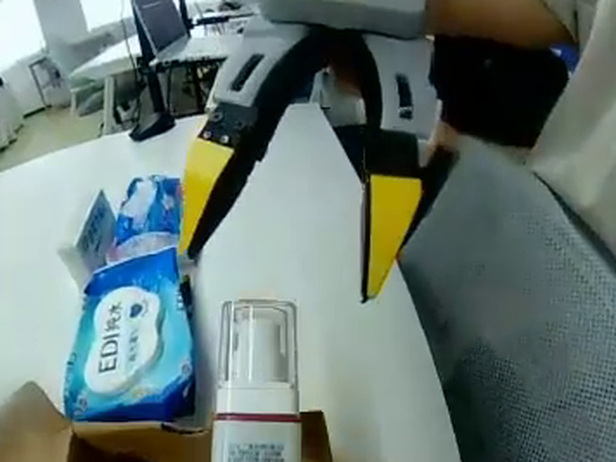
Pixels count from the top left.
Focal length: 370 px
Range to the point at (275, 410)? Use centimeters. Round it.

10 cm

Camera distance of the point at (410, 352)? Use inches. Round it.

12 in

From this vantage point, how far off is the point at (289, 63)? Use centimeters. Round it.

16 cm

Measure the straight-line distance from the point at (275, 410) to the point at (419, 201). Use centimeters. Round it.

9 cm

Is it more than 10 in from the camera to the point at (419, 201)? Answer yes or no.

no

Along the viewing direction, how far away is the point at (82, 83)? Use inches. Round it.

73 in

